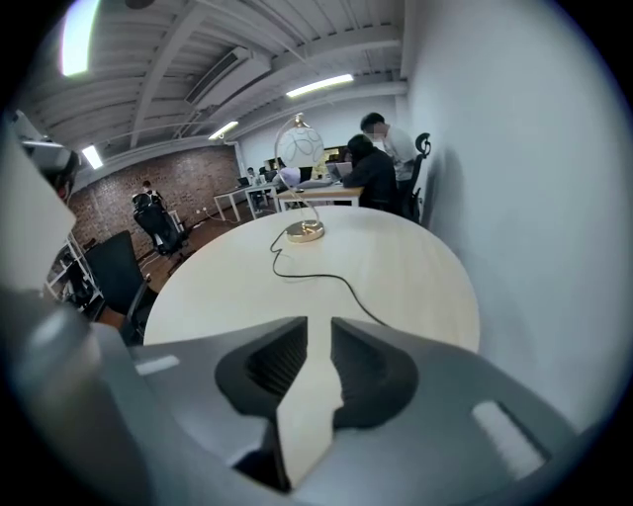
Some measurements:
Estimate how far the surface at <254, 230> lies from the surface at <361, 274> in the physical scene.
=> Approx. 546 mm.
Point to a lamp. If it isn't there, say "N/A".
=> <301, 147>
